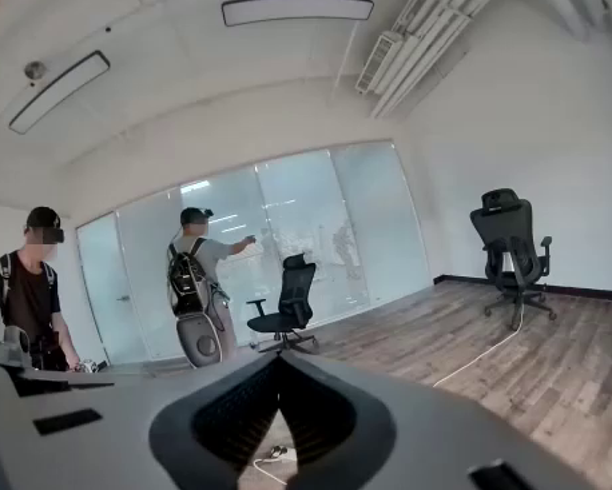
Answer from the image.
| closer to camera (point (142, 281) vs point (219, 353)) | Point (219, 353) |
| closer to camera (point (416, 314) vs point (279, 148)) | Point (416, 314) |
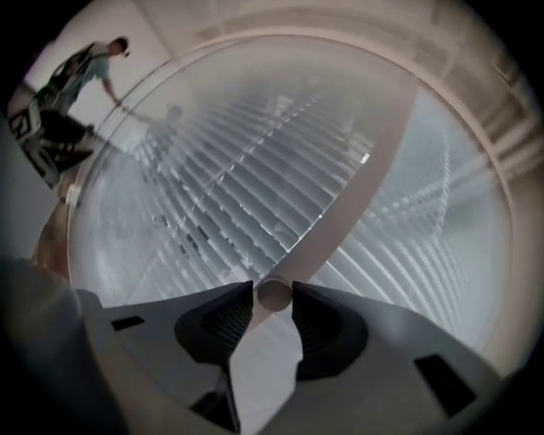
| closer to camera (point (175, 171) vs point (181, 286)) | Point (181, 286) |
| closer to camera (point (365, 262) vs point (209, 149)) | Point (365, 262) |
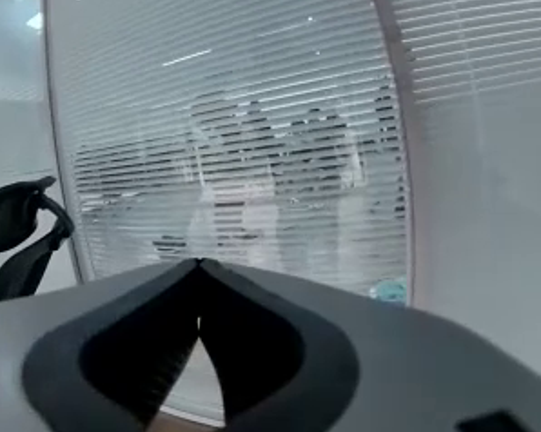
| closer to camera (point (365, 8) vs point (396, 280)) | Point (365, 8) |
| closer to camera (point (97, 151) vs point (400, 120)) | Point (400, 120) |
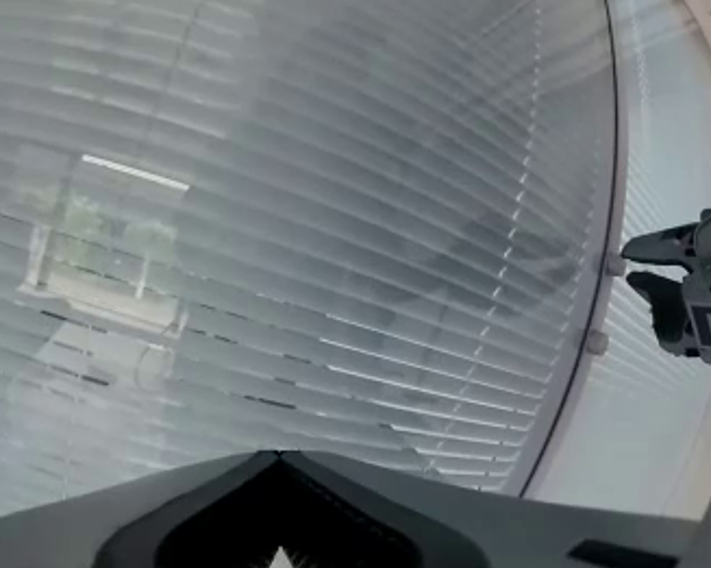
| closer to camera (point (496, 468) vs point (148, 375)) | Point (148, 375) |
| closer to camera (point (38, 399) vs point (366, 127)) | Point (38, 399) |
